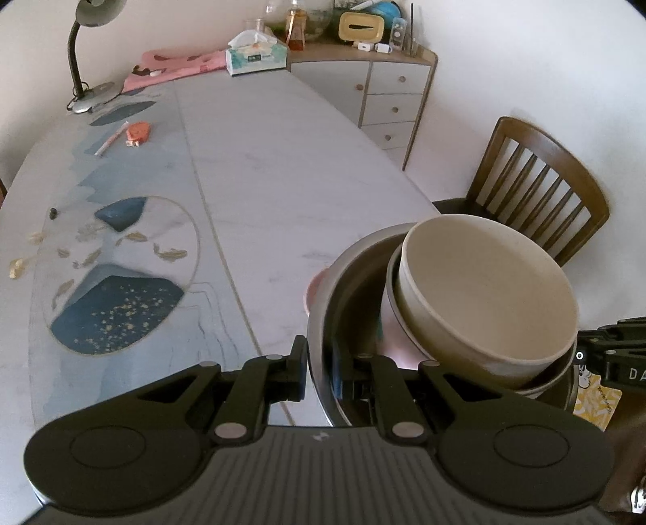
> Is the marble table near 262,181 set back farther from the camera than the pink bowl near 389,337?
Yes
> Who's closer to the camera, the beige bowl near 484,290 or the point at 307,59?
The beige bowl near 484,290
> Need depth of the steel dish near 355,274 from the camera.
Approx. 16.7 centimeters
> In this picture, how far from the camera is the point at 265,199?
Approx. 40.6 centimeters
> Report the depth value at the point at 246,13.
Approx. 79.3 centimeters
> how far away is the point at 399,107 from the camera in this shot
Approx. 105.7 centimeters
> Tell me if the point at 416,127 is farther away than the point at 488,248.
Yes
